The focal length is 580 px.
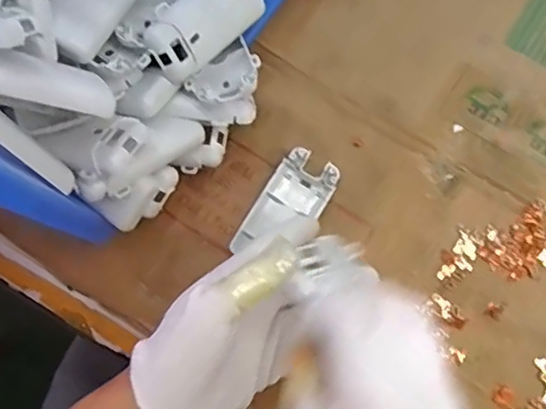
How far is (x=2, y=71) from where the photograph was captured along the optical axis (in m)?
0.296

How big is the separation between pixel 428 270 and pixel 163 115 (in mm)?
221

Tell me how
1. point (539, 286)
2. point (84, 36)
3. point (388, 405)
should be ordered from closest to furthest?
point (388, 405)
point (84, 36)
point (539, 286)

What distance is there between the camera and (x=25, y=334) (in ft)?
3.332

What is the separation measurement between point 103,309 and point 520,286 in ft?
1.017

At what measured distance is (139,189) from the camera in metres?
0.393

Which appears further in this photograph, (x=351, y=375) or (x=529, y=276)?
(x=529, y=276)

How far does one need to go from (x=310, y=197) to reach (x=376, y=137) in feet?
0.231

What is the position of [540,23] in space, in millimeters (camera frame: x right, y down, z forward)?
(217, -147, 463)

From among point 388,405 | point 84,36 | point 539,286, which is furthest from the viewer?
point 539,286

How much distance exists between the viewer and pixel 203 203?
1.475 ft

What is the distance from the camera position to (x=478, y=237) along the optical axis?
16.86 inches

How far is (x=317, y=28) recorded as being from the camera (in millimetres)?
476

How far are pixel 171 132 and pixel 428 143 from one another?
0.647ft

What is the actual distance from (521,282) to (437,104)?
15.0 centimetres

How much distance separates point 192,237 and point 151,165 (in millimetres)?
75

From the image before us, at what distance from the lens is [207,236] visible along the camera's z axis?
0.444 m

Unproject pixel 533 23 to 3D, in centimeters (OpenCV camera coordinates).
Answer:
(21.1, -14.7, 46.3)

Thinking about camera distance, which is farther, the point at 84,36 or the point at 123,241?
the point at 123,241

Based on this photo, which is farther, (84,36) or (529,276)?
(529,276)

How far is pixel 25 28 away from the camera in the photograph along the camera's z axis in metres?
0.293

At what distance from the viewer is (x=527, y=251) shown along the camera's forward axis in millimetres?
424

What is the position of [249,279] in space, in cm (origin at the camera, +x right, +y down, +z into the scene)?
(-1.2, 4.1, 31.9)
